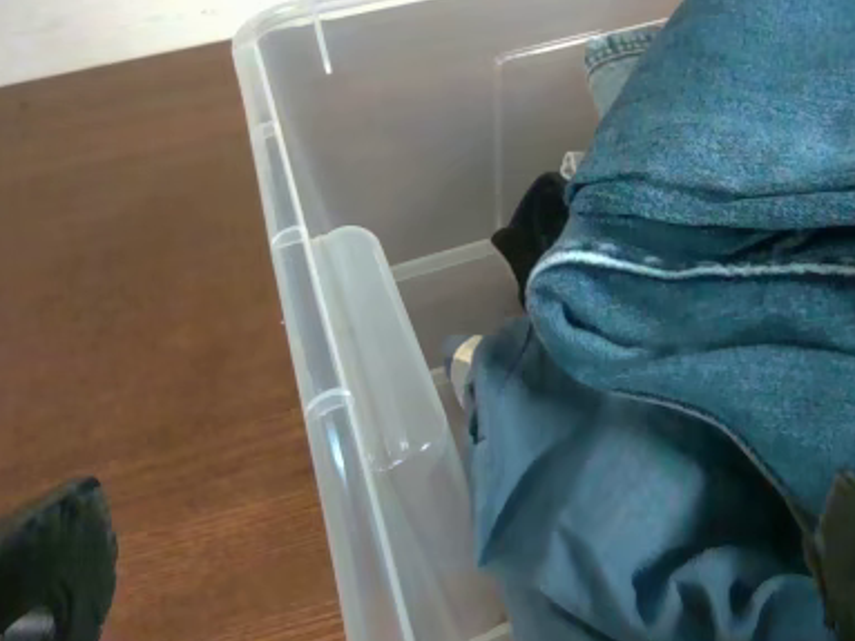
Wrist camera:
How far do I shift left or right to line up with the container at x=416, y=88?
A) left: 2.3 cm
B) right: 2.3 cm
A

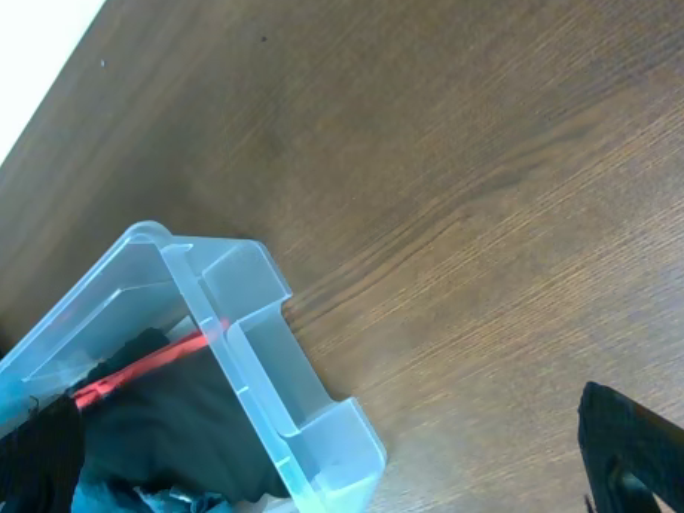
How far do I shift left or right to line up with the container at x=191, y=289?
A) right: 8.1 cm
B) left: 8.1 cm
B

